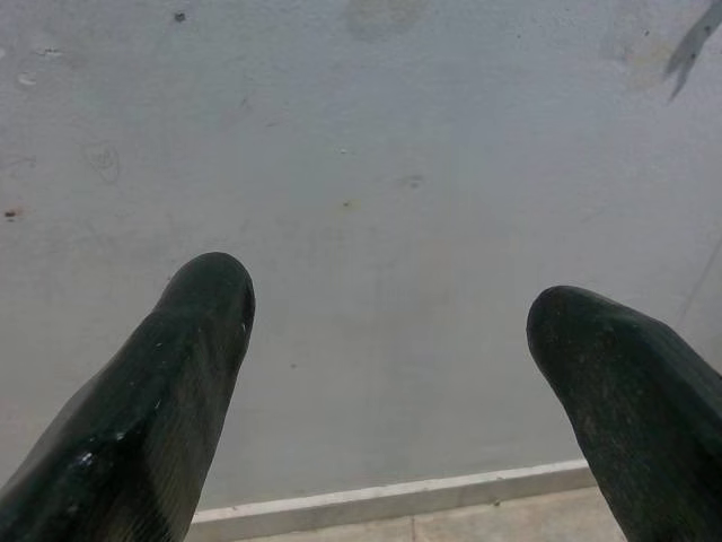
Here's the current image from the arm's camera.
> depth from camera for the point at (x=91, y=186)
The depth is 0.425 m.
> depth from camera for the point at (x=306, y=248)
The depth is 0.505 m.
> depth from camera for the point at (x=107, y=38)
The depth is 0.367 m.
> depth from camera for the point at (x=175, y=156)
The depth is 0.425 m.
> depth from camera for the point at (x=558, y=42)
The depth is 0.452 m.
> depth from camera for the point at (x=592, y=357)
The depth is 0.080 m.
